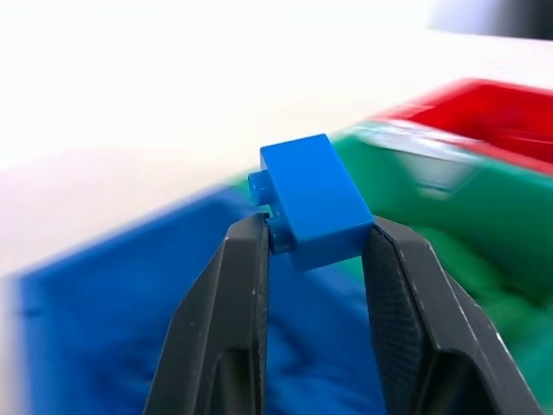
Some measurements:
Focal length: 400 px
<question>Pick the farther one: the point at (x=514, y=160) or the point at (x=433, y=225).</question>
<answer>The point at (x=433, y=225)</answer>
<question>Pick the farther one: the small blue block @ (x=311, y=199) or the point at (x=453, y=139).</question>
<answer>The point at (x=453, y=139)</answer>
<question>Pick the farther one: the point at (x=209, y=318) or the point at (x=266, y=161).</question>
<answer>The point at (x=266, y=161)</answer>
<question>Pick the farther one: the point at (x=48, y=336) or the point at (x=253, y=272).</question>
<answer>The point at (x=48, y=336)</answer>
